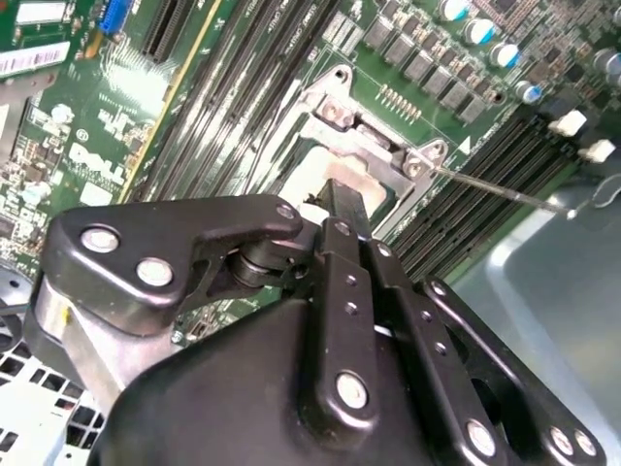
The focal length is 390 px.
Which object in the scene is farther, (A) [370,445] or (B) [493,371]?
(B) [493,371]

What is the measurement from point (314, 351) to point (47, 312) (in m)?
0.051

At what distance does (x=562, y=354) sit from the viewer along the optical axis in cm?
14.9

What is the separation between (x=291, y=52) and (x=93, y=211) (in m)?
0.112

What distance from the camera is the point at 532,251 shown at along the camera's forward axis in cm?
18.9

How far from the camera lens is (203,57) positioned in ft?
0.465

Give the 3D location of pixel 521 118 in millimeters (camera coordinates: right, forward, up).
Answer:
(92, 165, 48)

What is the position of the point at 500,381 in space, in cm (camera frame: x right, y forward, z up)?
(4.9, 9.8, -3.8)

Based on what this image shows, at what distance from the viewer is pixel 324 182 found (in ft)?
0.583

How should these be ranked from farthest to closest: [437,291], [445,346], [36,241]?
1. [36,241]
2. [437,291]
3. [445,346]

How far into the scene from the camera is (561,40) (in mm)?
153

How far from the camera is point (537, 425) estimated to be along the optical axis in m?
0.082

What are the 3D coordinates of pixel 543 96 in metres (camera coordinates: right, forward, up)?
(0.101, 0.164, 0.058)

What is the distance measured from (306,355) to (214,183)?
0.130m

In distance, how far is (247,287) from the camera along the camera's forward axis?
110mm

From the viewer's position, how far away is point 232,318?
23.4cm

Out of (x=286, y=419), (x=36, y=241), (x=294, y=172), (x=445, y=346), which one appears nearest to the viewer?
(x=286, y=419)

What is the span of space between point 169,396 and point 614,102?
0.205 m

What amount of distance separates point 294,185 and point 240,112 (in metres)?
0.040

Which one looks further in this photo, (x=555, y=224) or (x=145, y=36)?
(x=555, y=224)

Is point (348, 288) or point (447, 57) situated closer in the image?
point (348, 288)

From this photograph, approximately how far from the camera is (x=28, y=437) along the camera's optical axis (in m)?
0.219

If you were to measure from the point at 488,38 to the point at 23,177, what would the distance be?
217 mm
